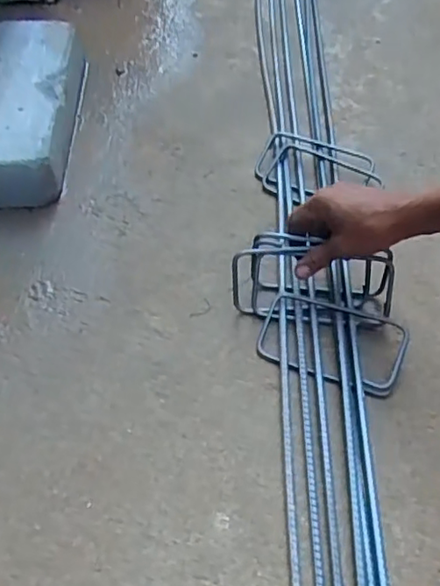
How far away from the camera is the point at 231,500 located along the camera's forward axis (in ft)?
1.723

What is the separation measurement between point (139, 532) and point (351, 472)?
0.625ft

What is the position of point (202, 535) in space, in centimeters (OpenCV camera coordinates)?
(-1.4, 20.3, 50.5)

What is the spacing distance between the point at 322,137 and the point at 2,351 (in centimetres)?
48.2

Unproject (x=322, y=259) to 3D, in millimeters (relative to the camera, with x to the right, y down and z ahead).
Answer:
(102, -33, 604)

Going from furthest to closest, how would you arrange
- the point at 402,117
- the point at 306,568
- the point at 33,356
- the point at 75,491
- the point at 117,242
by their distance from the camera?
the point at 402,117, the point at 117,242, the point at 33,356, the point at 75,491, the point at 306,568

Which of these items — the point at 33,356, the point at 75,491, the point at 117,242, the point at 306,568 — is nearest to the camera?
the point at 306,568

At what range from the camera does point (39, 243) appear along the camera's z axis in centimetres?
72.9

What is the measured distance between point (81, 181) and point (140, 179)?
0.251ft

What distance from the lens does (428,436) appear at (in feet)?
1.820

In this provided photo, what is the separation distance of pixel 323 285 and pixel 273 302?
6.2 cm

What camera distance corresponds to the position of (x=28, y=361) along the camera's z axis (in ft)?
2.053

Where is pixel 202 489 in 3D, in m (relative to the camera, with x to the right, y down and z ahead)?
(-0.015, 0.173, 0.533)

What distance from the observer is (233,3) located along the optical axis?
1.053 metres

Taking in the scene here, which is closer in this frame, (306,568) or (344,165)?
(306,568)

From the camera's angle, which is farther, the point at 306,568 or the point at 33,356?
the point at 33,356

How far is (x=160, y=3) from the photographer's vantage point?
1.092 metres

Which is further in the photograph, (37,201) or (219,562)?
(37,201)

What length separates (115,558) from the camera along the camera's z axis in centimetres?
49.7

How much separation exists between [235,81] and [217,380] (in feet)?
1.695

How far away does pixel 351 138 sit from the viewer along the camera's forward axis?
2.692ft

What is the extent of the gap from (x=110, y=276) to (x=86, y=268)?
33mm

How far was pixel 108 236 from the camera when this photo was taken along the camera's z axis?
2.408 ft
